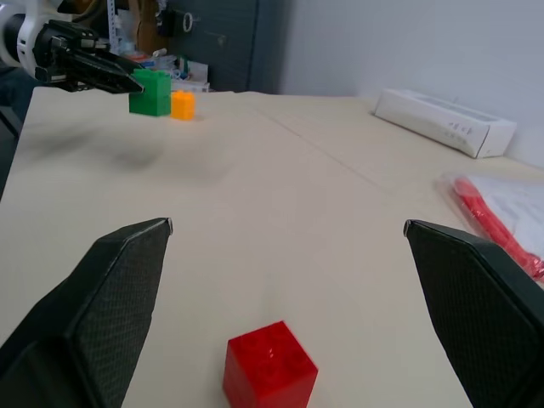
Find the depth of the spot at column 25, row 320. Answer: 0.056 meters
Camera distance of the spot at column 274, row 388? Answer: 0.137 meters
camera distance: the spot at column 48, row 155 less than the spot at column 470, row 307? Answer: no
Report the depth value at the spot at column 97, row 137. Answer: 0.426 meters
